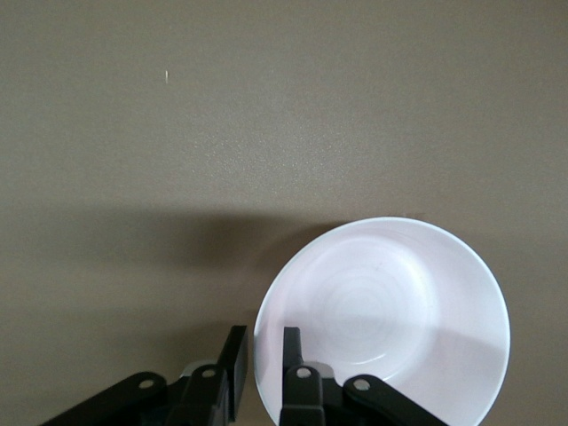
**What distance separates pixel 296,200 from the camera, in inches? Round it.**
7 inches

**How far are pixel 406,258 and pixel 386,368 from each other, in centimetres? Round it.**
7 centimetres

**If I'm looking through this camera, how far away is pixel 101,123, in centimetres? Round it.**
18 centimetres

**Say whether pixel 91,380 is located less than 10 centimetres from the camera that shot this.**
Nope

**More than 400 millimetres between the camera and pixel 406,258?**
Nope

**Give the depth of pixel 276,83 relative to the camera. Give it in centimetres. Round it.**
19 centimetres

